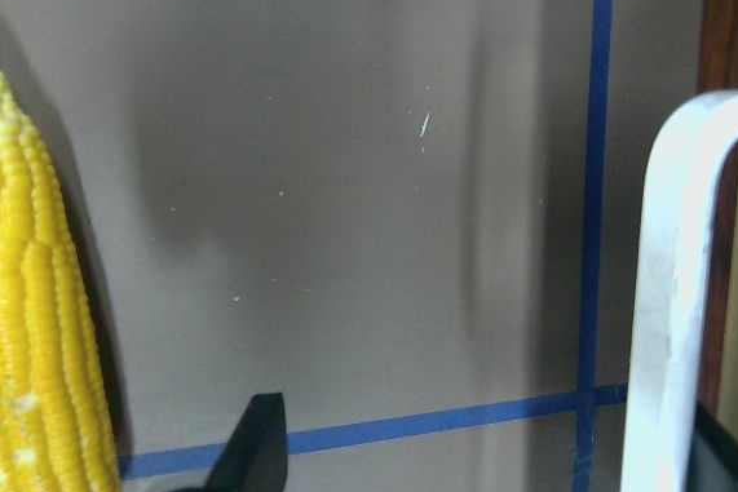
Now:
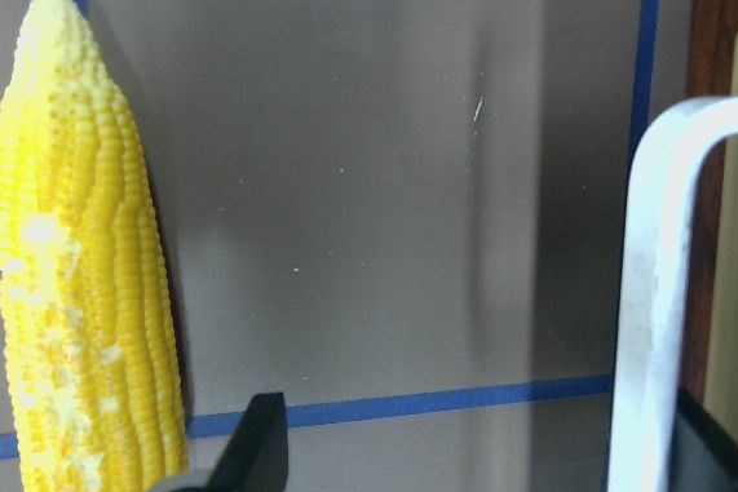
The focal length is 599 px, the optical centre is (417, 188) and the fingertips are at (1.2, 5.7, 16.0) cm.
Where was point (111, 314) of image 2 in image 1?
[23, 360]
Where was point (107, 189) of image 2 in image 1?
[14, 228]
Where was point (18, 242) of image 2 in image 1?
out of view
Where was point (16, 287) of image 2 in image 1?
out of view
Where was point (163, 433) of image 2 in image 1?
[91, 481]
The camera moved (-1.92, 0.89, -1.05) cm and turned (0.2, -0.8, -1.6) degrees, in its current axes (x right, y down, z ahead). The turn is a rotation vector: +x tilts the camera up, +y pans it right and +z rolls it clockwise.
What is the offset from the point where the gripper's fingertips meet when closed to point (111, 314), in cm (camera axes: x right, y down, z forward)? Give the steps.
Same point in image 1: (23, 360)
Lens distortion: small
Corrected for the turn = (23, 360) rotated by (-0.2, 0.8, 1.6) degrees = (30, 350)
Shift in x = 30 - 111 = -81 px
Pixels from centre = 30 - 417 = -387 px
Depth = (focal length * move right - pixels from centre * move ahead) / shift = (599 * (-1.92) - (-387) * (-1.05)) / (-81) = (-1150.08 - 406.35) / (-81) = -1556.43 / (-81) = 19.2 cm
Right of the camera = (x - centre x) * depth / focal length = (111 - 417) * 19.2 / 599 = -9.8 cm
Down from the camera = (y - centre y) * depth / focal length = (314 - 188) * 19.2 / 599 = 4.0 cm
From the fingertips = (right, down, depth) - fingertips = (-9.8, 4.0, 19.2) - (1.2, 5.7, 16.0) = (-11.0, -1.7, 3.2) cm
Would the fingertips close on that exact spot? no
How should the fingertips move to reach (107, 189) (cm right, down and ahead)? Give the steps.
Same point in image 1: (14, 228)
Lens distortion: small
Corrected for the turn = (14, 228) rotated by (-0.2, 0.8, 1.6) degrees = (25, 219)
Shift in x = 25 - 107 = -82 px
Pixels from centre = 25 - 417 = -392 px
Depth = (focal length * move right - pixels from centre * move ahead) / shift = (599 * (-1.92) - (-392) * (-1.05)) / (-82) = (-1150.08 - 411.6) / (-82) = -1561.68 / (-82) = 19.0 cm
Right of the camera = (x - centre x) * depth / focal length = (107 - 417) * 19.0 / 599 = -9.8 cm
Down from the camera = (y - centre y) * depth / focal length = (189 - 188) * 19.0 / 599 = 0.0 cm
From the fingertips = (right, down, depth) - fingertips = (-9.8, 0.0, 19.0) - (1.2, 5.7, 16.0) = (-11.0, -5.7, 3.0) cm
Would the fingertips close on that exact spot? no
